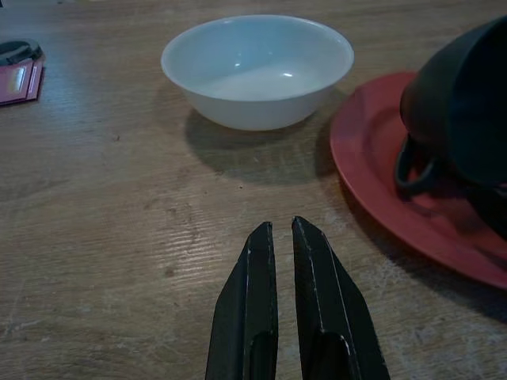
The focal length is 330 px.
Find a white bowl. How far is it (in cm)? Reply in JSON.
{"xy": [259, 71], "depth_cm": 31.1}
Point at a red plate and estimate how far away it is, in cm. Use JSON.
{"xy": [437, 222], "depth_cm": 19.1}
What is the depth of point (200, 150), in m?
0.249
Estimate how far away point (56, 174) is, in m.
0.237
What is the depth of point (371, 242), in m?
0.185
